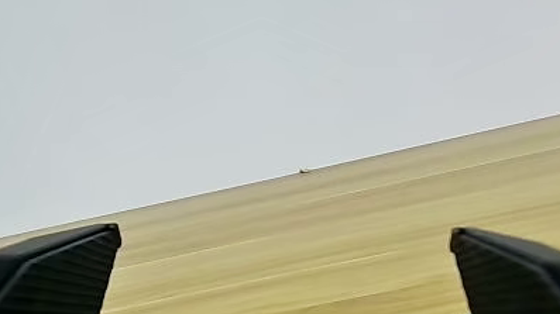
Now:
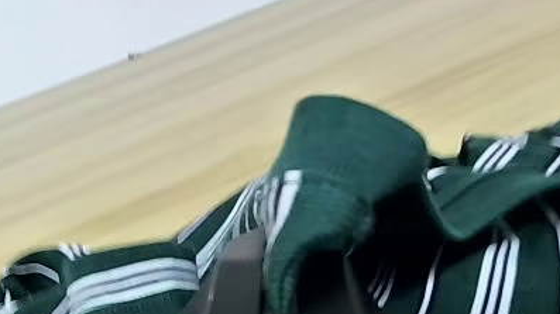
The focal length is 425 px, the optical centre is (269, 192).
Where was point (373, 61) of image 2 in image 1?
out of view
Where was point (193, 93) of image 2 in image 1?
[371, 213]
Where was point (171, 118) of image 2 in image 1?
[352, 233]
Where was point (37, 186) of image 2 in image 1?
[231, 270]
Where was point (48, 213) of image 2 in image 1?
[245, 297]
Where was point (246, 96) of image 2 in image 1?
[429, 225]
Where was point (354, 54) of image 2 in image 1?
[550, 203]
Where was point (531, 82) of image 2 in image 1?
out of view
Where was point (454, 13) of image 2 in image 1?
out of view
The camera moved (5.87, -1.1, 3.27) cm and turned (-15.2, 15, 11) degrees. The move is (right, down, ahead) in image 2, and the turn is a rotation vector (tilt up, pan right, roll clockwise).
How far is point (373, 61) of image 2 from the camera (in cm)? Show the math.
In image 1: out of view, so can't triangulate
Estimated depth ≈ 38.4 cm
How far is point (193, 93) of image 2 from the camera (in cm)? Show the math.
In image 1: (371, 213)
Lens distortion: small
Without the rotation = (371, 213) rotated by (15.2, -15, -11) degrees = (250, 90)
Shift in x = 250 − 193 = 57 px
Pixels from centre = 250 − 269 = -19 px
Depth = (focal length × move right − pixels from centre × move ahead) ÷ shift = (425 × 5.87 − (-19) × 3.27) ÷ 57 = (2494.75 − (-62.13)) ÷ 57 = 2556.88 ÷ 57 = 44.9 cm
